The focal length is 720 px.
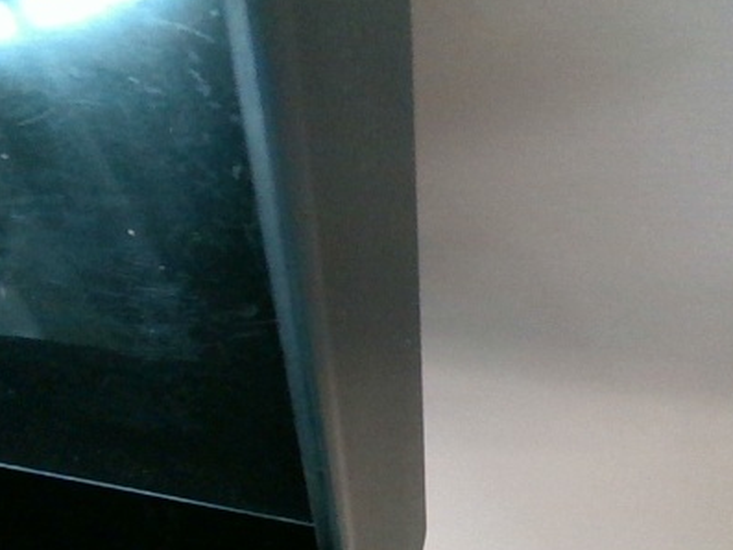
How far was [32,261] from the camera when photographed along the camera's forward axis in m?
0.247

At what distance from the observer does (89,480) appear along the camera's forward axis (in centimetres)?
28.6

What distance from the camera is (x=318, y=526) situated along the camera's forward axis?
12.6cm

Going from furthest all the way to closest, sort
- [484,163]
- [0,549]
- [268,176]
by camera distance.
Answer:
[484,163] > [0,549] > [268,176]

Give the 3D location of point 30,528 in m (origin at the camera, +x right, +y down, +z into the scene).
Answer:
(-0.124, 0.094, 0.261)

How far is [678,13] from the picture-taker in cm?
26.3

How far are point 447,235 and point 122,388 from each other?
0.161 m

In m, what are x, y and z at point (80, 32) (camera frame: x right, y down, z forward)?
(-0.077, -0.065, 0.202)

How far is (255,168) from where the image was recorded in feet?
0.329

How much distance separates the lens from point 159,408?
0.262 m

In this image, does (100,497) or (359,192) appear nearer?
(359,192)

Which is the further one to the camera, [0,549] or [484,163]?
[484,163]

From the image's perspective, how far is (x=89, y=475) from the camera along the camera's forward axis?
285mm

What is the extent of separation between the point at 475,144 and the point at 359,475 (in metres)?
0.207

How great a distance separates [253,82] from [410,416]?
12.4 centimetres

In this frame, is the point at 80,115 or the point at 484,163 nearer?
the point at 80,115

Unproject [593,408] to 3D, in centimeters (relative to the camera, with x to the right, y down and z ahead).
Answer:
(11.7, 6.9, 35.8)

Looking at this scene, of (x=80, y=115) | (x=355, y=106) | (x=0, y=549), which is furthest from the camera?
(x=0, y=549)

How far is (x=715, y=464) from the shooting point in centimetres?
34.8

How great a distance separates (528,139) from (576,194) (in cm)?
3.2

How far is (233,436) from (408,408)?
0.092 metres

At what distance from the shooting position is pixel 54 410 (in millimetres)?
276

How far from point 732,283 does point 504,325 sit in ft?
0.345
